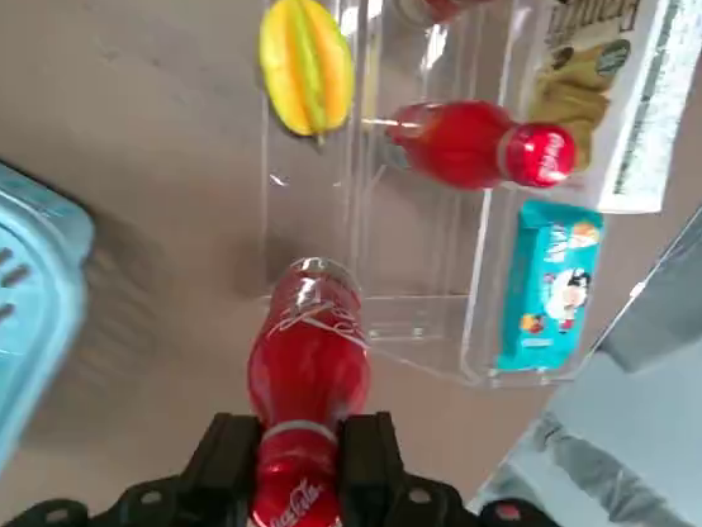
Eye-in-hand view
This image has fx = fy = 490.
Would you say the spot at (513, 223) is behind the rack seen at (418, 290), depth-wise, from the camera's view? no
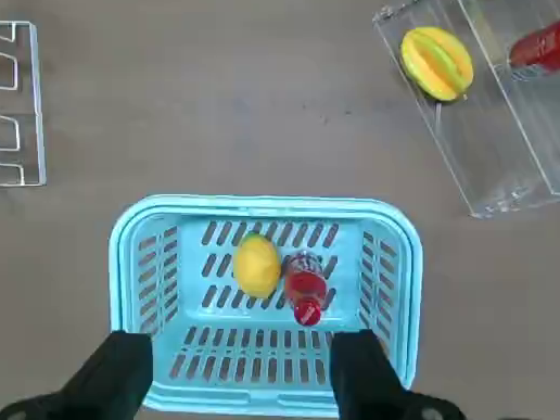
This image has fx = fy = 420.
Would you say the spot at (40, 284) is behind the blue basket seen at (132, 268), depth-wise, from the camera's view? yes
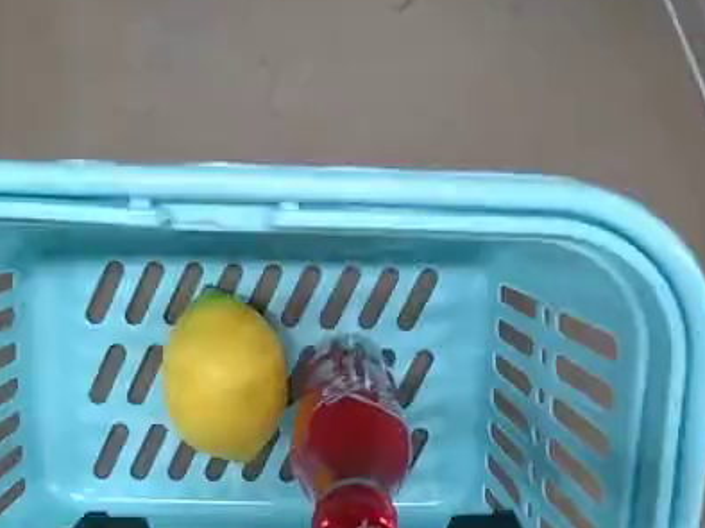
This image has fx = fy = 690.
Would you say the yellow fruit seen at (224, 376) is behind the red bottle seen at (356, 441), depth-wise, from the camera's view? yes
